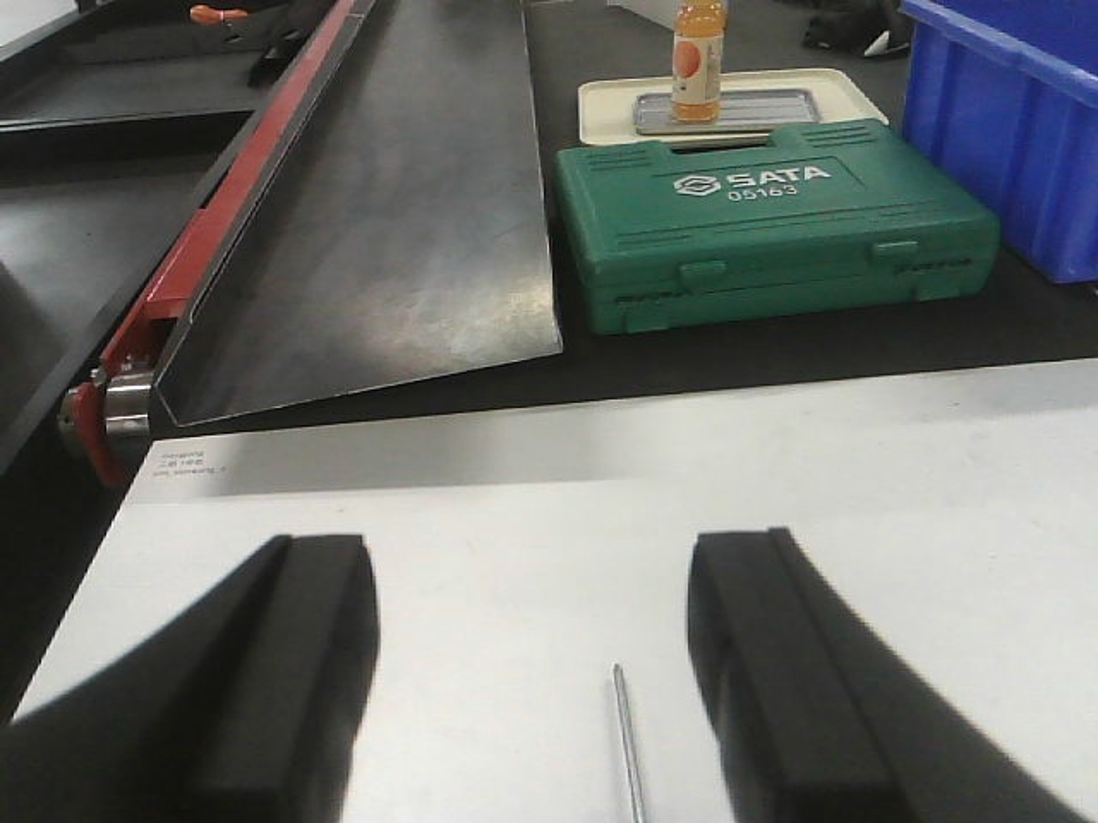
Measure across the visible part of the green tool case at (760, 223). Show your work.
Actual size ≈ 33.6 cm
Edges: (571, 243), (977, 201)
Apparent size = sqrt((977 - 571)^2 + (243 - 201)^2) = 408 px
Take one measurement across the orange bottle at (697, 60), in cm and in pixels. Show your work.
Actual size ≈ 5.7 cm
Edges: (674, 59), (720, 62)
Apparent size = sqrt((720 - 674)^2 + (62 - 59)^2) = 46 px
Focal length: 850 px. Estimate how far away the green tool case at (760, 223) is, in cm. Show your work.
Depth = focal length * actual size / apparent size = 850 * 33.6 / 408 = 70.0 cm
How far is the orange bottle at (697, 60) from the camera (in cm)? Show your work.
Depth = focal length * actual size / apparent size = 850 * 5.7 / 46 = 105.3 cm
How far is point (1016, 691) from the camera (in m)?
0.46
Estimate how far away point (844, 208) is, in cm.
71.3
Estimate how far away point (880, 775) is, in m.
0.07
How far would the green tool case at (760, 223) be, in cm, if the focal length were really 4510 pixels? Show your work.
Depth = focal length * actual size / apparent size = 4510 * 33.6 / 408 = 371.4 cm
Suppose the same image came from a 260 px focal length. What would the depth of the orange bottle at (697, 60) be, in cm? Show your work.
Depth = focal length * actual size / apparent size = 260 * 5.7 / 46 = 32.2 cm
